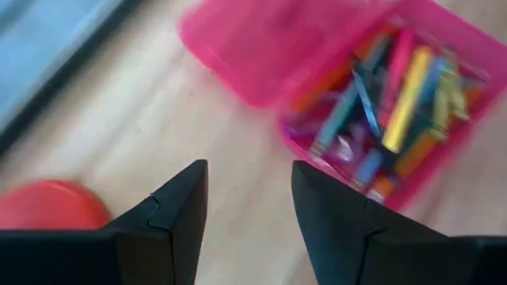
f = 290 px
I'd like the distance from the camera to the box seen at (347,114). 29.6 cm
Is the target, the box seen at (347,114), left or right of where the fingers are? right
